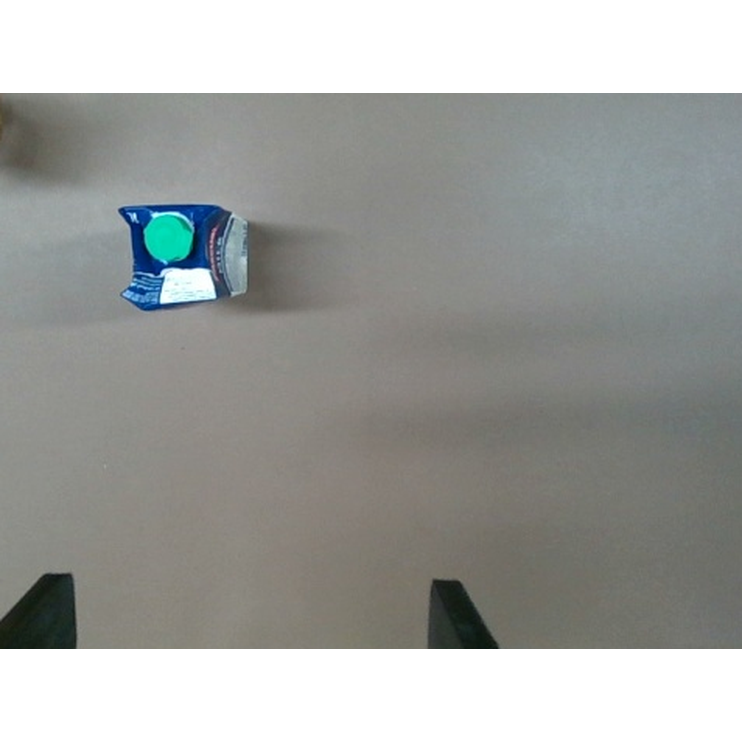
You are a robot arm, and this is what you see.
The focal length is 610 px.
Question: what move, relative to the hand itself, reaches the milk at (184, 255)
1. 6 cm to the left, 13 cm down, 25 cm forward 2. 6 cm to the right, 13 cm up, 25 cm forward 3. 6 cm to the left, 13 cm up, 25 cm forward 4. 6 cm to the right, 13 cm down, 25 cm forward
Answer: 3

